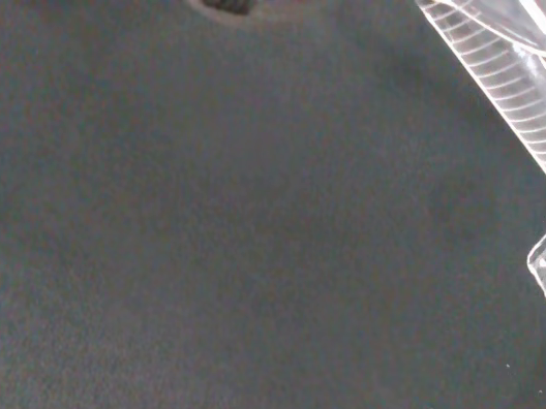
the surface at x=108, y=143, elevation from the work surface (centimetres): 0.0
